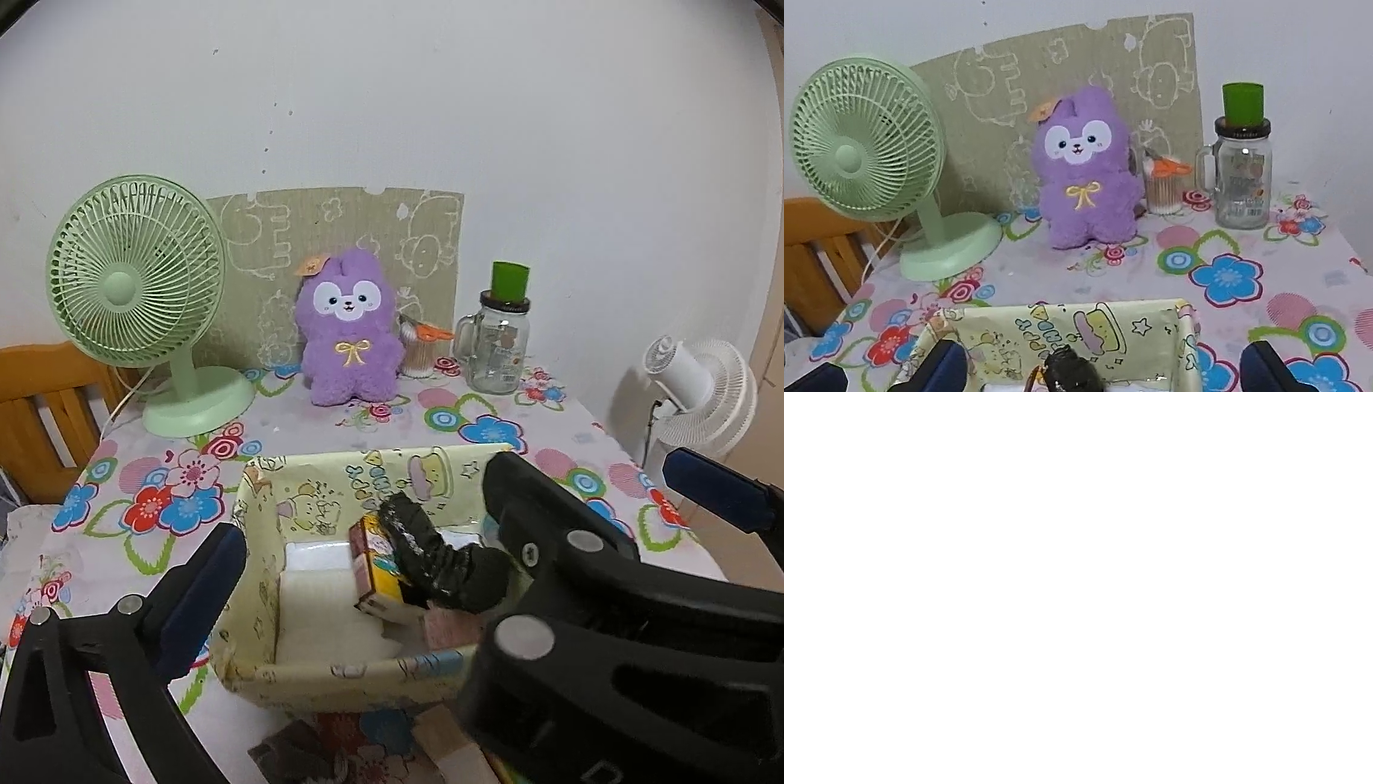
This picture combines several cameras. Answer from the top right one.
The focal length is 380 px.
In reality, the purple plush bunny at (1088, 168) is thirteen centimetres wide.
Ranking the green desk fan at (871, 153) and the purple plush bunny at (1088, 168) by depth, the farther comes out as the purple plush bunny.
